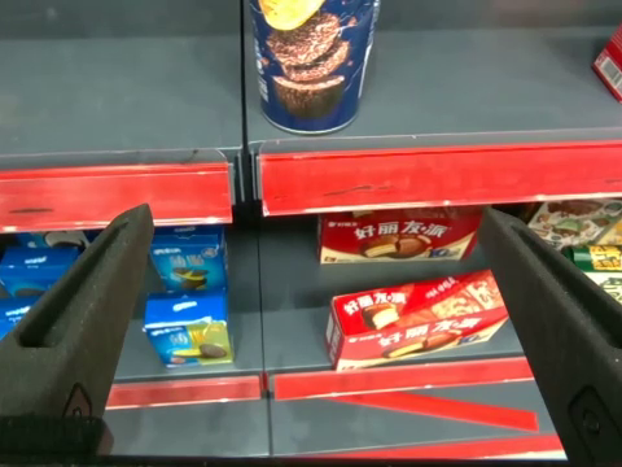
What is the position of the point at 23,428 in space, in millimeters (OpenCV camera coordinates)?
(-41, 28, 58)

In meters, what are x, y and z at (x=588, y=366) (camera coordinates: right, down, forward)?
(0.051, 0.025, 0.081)

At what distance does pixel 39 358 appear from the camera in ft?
0.231

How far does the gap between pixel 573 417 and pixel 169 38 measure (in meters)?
0.357

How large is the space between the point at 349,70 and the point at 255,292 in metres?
0.464

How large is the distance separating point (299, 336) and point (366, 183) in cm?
39.1

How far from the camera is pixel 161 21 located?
0.349m

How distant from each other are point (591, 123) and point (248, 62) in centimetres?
24.0

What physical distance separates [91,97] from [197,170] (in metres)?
0.107

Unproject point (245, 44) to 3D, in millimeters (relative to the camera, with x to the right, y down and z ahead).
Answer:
(-52, -149, 332)

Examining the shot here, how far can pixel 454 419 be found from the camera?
2.499 ft

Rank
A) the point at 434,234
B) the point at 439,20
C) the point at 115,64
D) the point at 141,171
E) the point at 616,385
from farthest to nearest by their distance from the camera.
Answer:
the point at 434,234 → the point at 439,20 → the point at 115,64 → the point at 141,171 → the point at 616,385

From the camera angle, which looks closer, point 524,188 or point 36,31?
point 524,188

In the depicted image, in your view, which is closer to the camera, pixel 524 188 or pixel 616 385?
pixel 616 385

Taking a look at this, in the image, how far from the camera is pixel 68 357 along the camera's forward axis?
7.2 cm

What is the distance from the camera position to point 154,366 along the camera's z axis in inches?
22.52

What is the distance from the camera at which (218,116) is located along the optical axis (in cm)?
27.8

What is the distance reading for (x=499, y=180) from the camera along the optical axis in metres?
0.282

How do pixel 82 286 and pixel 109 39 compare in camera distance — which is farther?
pixel 109 39

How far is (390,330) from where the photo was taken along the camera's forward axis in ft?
1.682

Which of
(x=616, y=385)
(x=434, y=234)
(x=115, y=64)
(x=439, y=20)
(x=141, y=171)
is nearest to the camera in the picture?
(x=616, y=385)

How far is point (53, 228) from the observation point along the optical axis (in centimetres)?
26.6

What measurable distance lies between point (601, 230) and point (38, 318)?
72.5 centimetres
